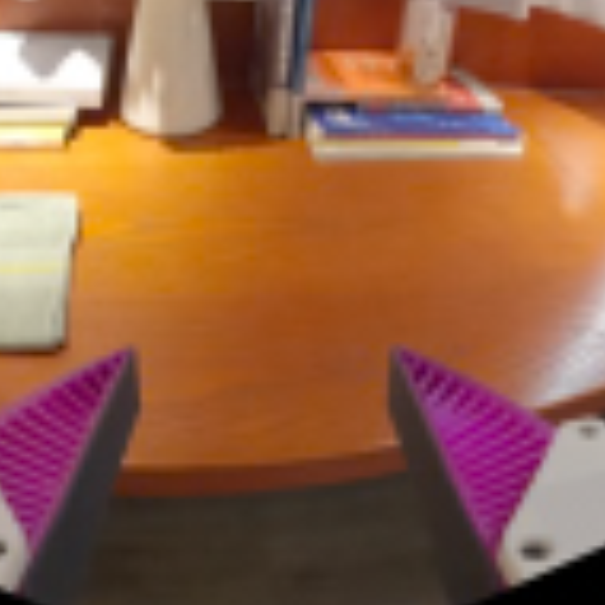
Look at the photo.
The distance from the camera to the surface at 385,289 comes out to 0.50 meters.
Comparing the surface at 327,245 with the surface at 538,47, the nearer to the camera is the surface at 327,245.
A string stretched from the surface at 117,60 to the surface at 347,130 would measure 0.36 meters.
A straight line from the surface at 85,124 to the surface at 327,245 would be 0.36 meters long.
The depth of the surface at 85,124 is 0.65 meters.
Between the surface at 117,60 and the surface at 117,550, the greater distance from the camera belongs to the surface at 117,550.
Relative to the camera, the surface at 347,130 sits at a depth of 0.65 meters.
